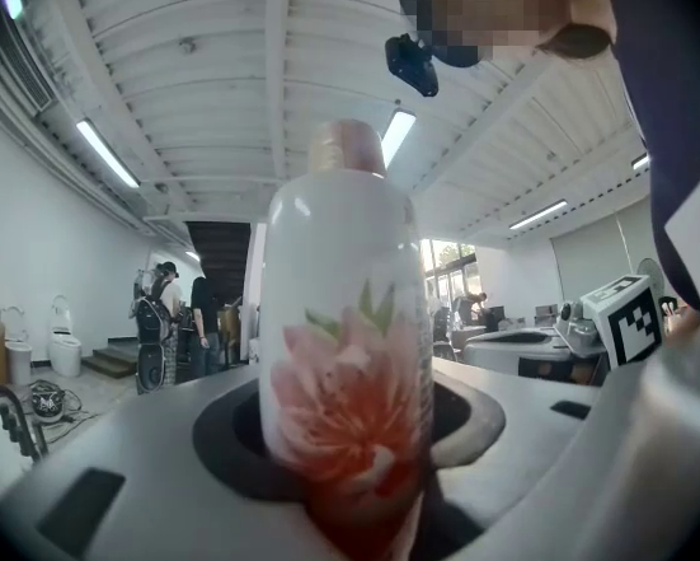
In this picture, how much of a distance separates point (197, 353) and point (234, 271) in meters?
2.65

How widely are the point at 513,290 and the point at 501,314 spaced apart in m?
0.69

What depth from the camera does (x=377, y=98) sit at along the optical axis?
4.306ft

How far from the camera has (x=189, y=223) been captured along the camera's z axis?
3017 mm

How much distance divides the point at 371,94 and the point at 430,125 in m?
0.71

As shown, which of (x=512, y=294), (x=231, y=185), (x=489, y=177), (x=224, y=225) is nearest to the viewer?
(x=489, y=177)

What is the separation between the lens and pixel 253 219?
9.906 feet

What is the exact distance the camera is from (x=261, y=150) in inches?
74.67

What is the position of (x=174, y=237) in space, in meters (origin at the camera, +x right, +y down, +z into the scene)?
(-3.899, -0.885, 3.331)

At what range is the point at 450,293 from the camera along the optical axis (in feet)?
16.23

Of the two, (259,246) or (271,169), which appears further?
(259,246)

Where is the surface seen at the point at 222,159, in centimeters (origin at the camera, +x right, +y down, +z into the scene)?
(-165.4, -153.1, 193.8)

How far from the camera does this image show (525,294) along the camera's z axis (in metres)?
3.66

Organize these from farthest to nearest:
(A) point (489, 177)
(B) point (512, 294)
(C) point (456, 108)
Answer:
(B) point (512, 294), (A) point (489, 177), (C) point (456, 108)

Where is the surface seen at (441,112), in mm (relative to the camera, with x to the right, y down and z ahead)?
(908, -1638, 1381)

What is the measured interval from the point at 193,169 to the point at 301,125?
1754 millimetres

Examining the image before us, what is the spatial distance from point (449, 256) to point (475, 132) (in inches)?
152.24

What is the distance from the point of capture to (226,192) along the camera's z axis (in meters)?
2.63

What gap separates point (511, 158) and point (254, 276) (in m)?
4.30

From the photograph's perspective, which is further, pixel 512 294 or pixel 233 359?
pixel 512 294

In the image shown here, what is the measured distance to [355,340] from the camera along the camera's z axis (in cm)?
4.1

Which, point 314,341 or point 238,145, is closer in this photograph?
point 314,341

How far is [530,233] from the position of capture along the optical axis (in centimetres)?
339.7
